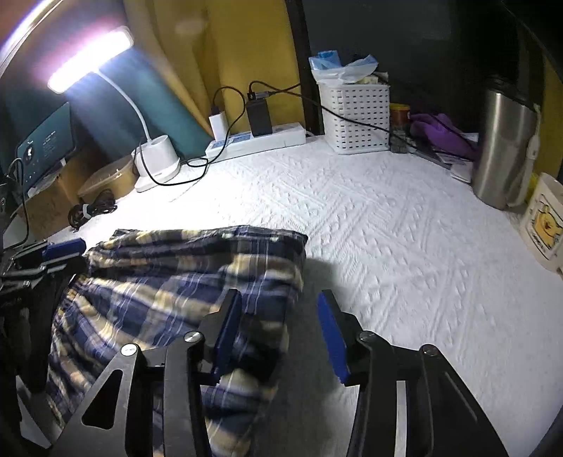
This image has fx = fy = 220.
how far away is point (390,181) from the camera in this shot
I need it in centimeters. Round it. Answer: 25 centimeters
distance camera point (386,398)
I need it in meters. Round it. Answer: 0.05 meters
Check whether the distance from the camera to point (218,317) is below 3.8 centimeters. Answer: nope
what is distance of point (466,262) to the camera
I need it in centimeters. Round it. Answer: 15 centimeters
